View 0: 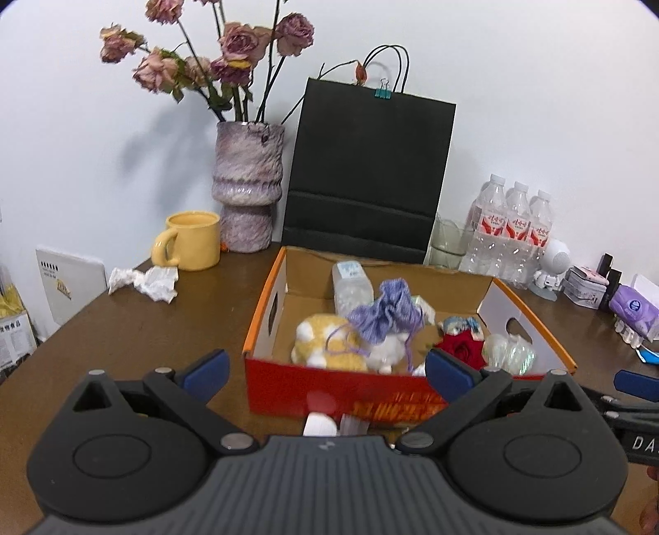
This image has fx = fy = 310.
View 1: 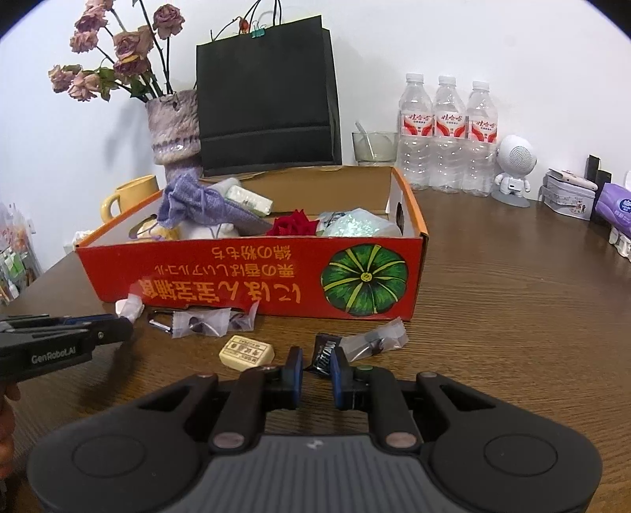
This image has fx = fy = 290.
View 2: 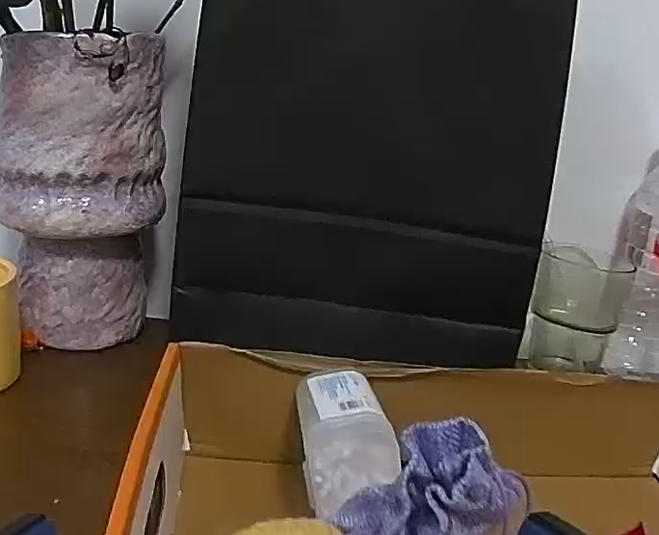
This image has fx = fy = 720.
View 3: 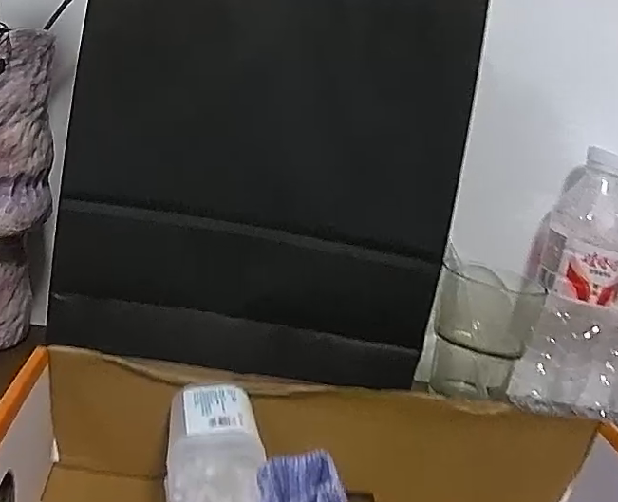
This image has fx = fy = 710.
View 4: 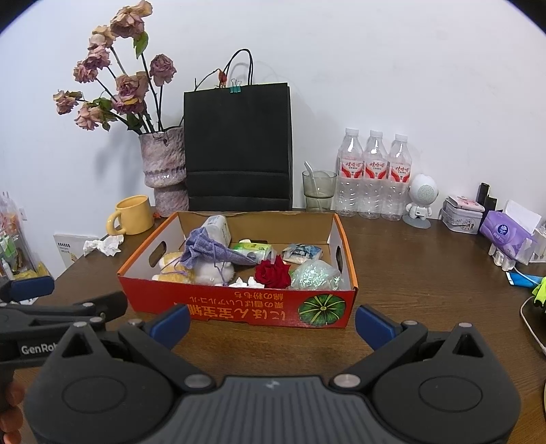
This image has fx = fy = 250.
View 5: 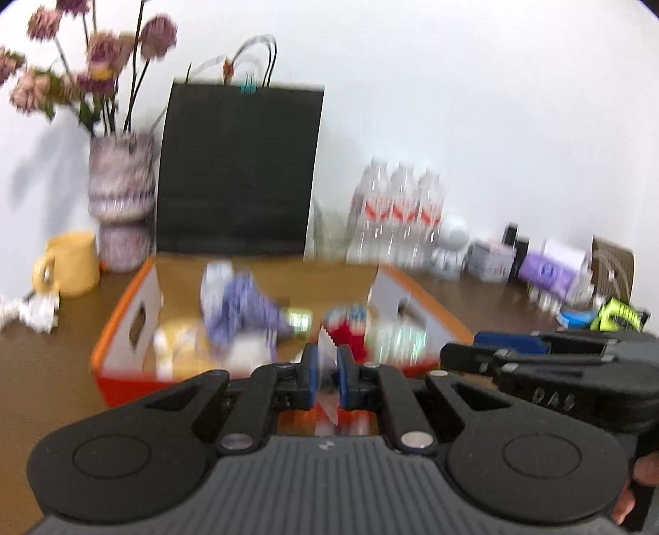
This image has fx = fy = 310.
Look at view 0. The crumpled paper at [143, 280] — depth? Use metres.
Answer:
0.385
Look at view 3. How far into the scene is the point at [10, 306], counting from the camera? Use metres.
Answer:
0.490
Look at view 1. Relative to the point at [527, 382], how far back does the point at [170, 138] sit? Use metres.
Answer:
0.326
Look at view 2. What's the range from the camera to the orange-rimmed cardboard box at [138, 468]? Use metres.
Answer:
0.263
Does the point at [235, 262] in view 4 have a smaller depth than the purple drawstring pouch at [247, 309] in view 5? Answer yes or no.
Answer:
no
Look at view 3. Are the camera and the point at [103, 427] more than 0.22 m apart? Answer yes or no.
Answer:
yes
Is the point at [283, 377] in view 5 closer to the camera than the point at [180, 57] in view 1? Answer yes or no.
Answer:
yes
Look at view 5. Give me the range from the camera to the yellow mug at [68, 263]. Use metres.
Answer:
0.337
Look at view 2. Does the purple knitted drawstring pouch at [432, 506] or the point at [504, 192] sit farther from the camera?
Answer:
point at [504, 192]
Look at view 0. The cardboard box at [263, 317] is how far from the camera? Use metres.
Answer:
0.270
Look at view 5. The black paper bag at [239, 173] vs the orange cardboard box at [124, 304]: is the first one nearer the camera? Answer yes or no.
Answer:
no
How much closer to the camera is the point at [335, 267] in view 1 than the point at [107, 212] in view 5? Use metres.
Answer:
0.206
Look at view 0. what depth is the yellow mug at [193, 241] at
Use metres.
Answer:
0.447
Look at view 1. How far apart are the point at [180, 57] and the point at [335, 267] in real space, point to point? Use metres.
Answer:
0.677
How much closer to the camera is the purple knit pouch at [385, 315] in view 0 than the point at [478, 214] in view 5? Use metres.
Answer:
0.434
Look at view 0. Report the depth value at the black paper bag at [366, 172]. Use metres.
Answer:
0.481
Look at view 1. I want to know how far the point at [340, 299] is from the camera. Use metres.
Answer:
0.210
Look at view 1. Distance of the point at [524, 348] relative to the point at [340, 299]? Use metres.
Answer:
0.148
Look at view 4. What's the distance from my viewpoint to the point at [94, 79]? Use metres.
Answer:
0.410
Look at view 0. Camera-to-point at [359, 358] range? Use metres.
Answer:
0.255
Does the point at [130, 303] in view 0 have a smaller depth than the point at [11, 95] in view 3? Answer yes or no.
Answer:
yes
